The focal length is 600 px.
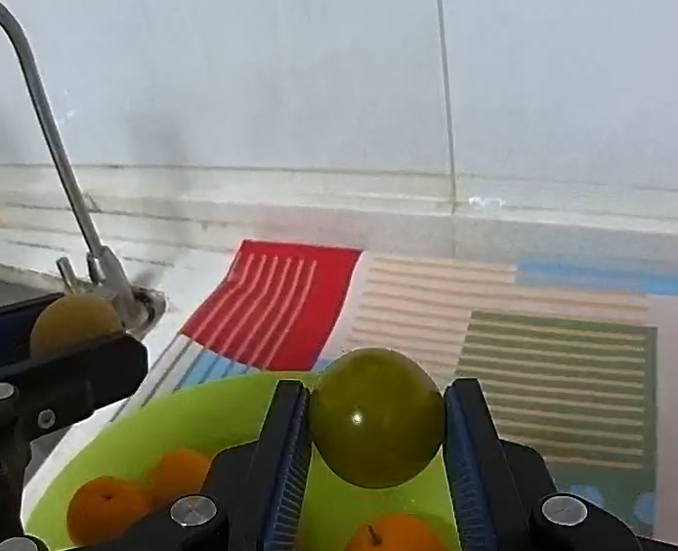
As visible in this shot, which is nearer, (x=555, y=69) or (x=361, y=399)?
(x=361, y=399)

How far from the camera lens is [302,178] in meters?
0.400

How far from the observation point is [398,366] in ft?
0.380

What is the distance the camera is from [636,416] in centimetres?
26.3

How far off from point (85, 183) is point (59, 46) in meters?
0.120

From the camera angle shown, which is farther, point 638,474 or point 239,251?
point 239,251

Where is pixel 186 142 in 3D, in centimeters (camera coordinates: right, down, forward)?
(-11.2, -9.5, 42.0)

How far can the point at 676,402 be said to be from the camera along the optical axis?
263mm

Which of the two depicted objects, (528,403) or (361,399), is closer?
(361,399)

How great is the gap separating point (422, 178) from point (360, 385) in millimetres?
271

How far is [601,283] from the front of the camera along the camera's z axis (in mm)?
328

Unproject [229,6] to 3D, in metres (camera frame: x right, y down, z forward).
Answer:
(-0.070, -0.164, 0.340)

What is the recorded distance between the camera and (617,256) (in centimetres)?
32.8

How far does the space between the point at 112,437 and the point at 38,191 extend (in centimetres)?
31.6

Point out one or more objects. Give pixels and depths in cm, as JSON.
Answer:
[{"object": "brown fruit", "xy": [74, 319], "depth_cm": 16.2}, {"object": "green fruit", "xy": [376, 417], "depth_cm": 11.0}]

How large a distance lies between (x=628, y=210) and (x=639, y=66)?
0.289 ft

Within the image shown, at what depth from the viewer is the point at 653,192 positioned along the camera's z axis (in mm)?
315

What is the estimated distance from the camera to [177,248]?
0.456m
